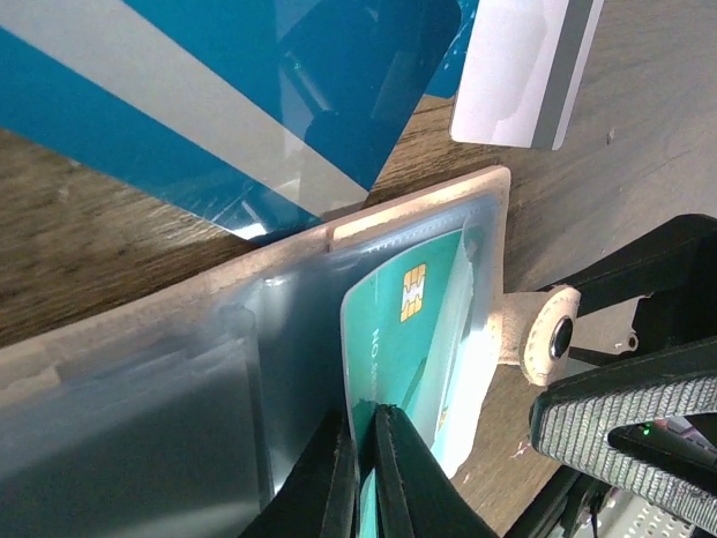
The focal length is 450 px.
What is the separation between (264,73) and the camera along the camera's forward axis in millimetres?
61

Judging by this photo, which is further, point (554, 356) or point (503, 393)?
point (503, 393)

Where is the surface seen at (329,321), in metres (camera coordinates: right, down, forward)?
(-0.005, 0.009, 0.081)

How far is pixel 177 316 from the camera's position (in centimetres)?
6.2

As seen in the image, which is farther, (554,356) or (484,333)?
(484,333)

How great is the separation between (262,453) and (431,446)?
0.190 feet

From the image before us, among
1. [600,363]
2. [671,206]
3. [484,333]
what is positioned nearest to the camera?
[484,333]

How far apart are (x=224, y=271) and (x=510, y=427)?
0.547 feet

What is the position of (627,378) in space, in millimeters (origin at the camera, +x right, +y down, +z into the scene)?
(56, 23, 93)

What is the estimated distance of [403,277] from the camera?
88mm

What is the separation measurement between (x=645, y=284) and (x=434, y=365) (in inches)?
2.94

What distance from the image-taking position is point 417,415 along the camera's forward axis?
0.359 feet

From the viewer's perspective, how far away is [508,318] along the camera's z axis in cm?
10.6

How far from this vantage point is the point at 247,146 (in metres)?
0.063

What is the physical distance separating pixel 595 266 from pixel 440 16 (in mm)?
91

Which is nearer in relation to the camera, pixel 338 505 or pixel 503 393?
pixel 338 505

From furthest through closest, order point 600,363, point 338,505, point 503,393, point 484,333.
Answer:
point 503,393
point 600,363
point 484,333
point 338,505

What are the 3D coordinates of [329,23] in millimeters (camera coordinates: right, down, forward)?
(-4, -35, 64)

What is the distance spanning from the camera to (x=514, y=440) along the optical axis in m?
0.203

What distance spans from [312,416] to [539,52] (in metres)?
0.096

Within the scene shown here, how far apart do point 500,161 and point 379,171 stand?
0.141 ft

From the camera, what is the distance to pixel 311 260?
75 mm

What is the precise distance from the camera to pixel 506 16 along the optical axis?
92 millimetres
